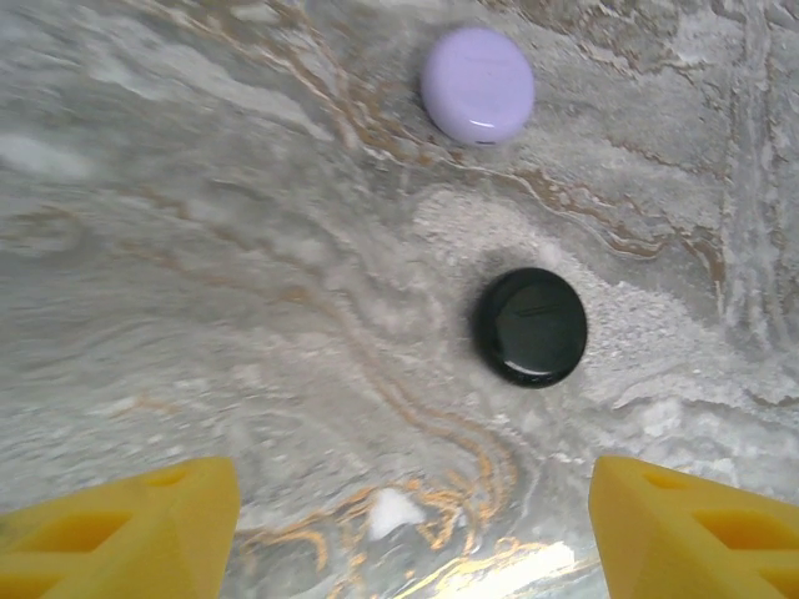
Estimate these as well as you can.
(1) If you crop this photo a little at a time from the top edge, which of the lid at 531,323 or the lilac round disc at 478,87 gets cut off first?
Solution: the lilac round disc
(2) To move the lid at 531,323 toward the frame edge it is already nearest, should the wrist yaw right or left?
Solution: left
